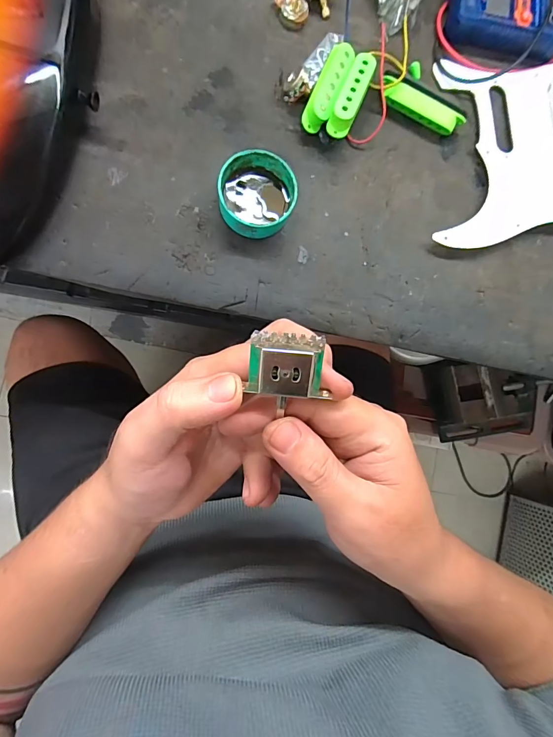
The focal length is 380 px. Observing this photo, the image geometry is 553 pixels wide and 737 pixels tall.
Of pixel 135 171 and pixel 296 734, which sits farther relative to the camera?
pixel 135 171

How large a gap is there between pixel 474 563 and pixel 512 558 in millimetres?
1075

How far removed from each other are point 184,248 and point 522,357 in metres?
0.31

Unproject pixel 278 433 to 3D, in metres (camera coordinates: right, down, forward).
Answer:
(0.001, 0.032, 0.187)

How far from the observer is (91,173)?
0.30 meters

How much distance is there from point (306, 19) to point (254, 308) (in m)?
0.26

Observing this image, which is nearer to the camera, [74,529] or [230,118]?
[74,529]

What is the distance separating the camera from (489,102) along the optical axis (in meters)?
0.35

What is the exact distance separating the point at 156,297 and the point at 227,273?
6.1cm

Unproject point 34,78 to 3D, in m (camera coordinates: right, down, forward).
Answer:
(-0.167, -0.199, 0.263)

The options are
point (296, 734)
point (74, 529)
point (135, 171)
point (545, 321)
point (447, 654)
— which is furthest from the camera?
point (545, 321)

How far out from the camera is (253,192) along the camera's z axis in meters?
0.31

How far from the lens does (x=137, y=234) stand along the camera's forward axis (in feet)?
1.01

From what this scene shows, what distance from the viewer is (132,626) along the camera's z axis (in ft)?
0.92

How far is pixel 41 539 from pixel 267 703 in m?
0.17

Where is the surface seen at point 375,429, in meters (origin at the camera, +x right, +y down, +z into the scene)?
(0.052, 0.032, 0.201)

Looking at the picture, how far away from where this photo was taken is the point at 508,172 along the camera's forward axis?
346mm

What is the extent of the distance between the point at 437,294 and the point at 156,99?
290 millimetres

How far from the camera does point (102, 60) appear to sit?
1.025ft

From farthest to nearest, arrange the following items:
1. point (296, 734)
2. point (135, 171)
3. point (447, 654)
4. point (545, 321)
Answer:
1. point (545, 321)
2. point (135, 171)
3. point (447, 654)
4. point (296, 734)

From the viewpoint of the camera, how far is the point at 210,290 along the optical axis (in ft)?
1.03

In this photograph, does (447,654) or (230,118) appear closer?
(447,654)

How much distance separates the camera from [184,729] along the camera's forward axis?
0.21 meters
